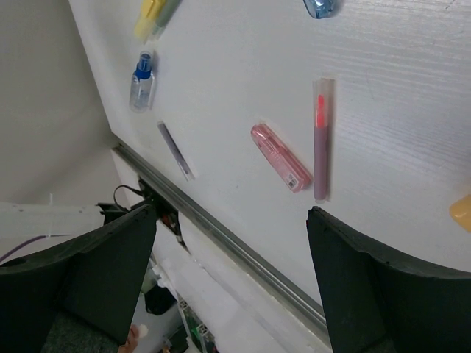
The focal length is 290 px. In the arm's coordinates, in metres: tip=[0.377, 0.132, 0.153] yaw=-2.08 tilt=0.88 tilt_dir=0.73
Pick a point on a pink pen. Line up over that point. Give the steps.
Pink pen: at (288, 167)
Going straight down, the gripper lands at: (369, 132)
Error right in the image ≈ -0.067 m
Error up in the image ≈ -0.063 m
Image right, in the arm's axes = (cos(yaw), sin(yaw)) = (cos(-2.08), sin(-2.08)) = (-0.487, -0.873)
Image up, in the arm's axes = (-sin(yaw), cos(yaw)) = (0.873, -0.487)
Move = error right · image right + error up · image up = -0.067 · (-0.487, -0.873) + (-0.063) · (0.873, -0.487) = (-0.022, 0.089) m
New position = tip + move = (0.377, 0.132) + (-0.022, 0.089) = (0.355, 0.221) m
Length of the move = √((-0.022)² + 0.089²) = 0.092 m
Lined up already (within 0.02 m)? 0.092 ≥ 0.02, so no
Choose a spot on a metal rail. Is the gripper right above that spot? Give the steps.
Metal rail: at (307, 310)
Going straight down, the gripper lands at: (369, 132)
Error right in the image ≈ -0.019 m
Error up in the image ≈ -0.294 m
Image right, in the arm's axes = (cos(yaw), sin(yaw)) = (cos(-2.08), sin(-2.08)) = (-0.487, -0.873)
Image up, in the arm's axes = (-sin(yaw), cos(yaw)) = (0.873, -0.487)
Move = error right · image right + error up · image up = -0.019 · (-0.487, -0.873) + (-0.294) · (0.873, -0.487) = (-0.247, 0.160) m
New position = tip + move = (0.377, 0.132) + (-0.247, 0.160) = (0.130, 0.292) m
Length of the move = √((-0.247)² + 0.160²) = 0.294 m
Lined up (within 0.02 m)? 0.294 ≥ 0.02, so no
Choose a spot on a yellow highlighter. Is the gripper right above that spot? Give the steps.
Yellow highlighter: at (144, 31)
Going straight down, the gripper lands at: (369, 132)
Error right in the image ≈ -0.344 m
Error up in the image ≈ 0.031 m
Image right, in the arm's axes = (cos(yaw), sin(yaw)) = (cos(-2.08), sin(-2.08)) = (-0.487, -0.873)
Image up, in the arm's axes = (-sin(yaw), cos(yaw)) = (0.873, -0.487)
Move = error right · image right + error up · image up = -0.344 · (-0.487, -0.873) + 0.031 · (0.873, -0.487) = (0.195, 0.285) m
New position = tip + move = (0.377, 0.132) + (0.195, 0.285) = (0.572, 0.417) m
Length of the move = √(0.195² + 0.285²) = 0.345 m
Lined up (within 0.02 m)? 0.345 ≥ 0.02, so no
